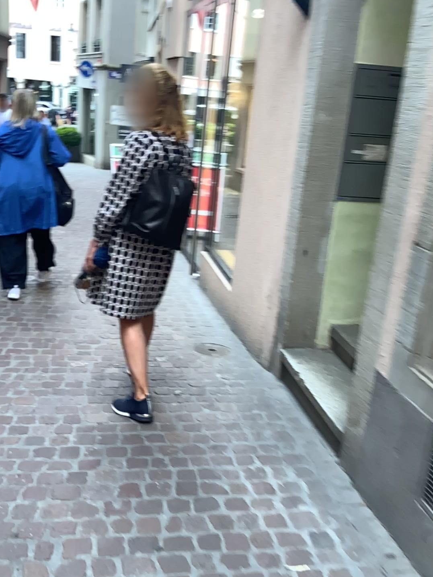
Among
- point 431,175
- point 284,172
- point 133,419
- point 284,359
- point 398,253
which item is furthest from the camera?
point 284,172

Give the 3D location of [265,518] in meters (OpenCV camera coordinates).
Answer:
(0.18, 0.84, 2.35)

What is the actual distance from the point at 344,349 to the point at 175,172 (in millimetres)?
1326

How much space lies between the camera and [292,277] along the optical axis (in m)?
3.53

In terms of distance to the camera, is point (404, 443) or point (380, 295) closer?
point (404, 443)

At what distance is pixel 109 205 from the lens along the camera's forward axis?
2.87 metres

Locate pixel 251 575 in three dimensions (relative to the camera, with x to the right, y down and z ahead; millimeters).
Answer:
(109, 910, 2028)

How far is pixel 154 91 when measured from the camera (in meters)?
2.89

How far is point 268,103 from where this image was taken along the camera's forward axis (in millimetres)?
4095

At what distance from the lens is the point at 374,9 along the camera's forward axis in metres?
3.13

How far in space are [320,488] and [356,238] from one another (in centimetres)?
145

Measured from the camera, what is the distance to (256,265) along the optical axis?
13.6 ft

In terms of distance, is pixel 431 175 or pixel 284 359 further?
pixel 284 359

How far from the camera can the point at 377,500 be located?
2406mm

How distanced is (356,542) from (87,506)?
96cm

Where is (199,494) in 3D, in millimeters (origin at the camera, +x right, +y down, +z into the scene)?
(-65, 795, 2470)

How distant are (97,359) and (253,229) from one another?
1313 mm

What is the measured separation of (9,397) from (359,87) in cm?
236

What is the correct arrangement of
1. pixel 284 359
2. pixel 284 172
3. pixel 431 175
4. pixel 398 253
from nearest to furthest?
pixel 431 175
pixel 398 253
pixel 284 359
pixel 284 172

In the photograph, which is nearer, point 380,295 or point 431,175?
point 431,175

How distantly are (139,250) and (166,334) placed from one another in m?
1.60

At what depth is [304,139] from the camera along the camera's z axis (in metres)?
3.29

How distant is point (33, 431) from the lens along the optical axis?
2.87 m
